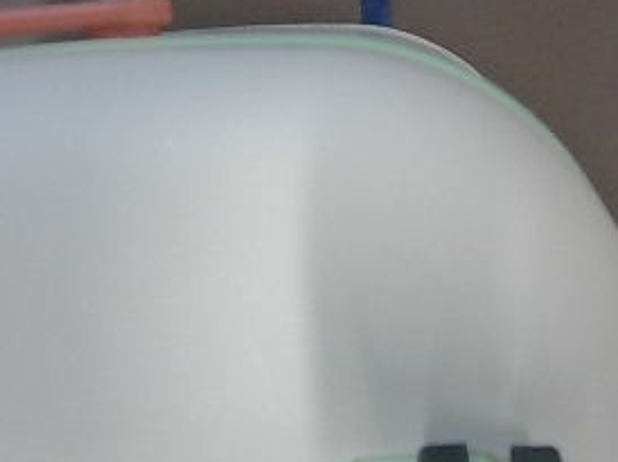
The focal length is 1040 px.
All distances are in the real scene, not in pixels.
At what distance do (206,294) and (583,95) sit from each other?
0.20 meters

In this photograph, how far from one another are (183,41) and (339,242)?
0.05 m

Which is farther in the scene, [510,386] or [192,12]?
[192,12]

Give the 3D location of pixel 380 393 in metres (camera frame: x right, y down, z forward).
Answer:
(0.012, 0.026, 0.174)

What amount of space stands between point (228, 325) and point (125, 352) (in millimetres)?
18

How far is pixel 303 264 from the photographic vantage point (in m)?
0.17

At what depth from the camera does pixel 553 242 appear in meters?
0.17

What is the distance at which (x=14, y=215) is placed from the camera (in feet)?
0.58

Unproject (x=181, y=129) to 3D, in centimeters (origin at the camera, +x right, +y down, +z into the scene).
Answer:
(-2.1, -1.7, 17.5)

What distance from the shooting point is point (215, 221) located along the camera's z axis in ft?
0.57

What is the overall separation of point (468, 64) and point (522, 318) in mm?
174

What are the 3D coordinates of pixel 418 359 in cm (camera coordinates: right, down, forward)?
(1.8, 2.1, 17.3)

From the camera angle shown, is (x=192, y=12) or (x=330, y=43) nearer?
(x=330, y=43)

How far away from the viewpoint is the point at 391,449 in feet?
0.58

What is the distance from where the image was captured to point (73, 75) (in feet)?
0.61

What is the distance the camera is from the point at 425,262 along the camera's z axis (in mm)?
171

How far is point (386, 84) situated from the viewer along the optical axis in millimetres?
176

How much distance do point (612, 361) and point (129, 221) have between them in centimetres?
8.4

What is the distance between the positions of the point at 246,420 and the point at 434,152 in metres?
0.05

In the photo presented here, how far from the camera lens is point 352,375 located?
17.4 centimetres
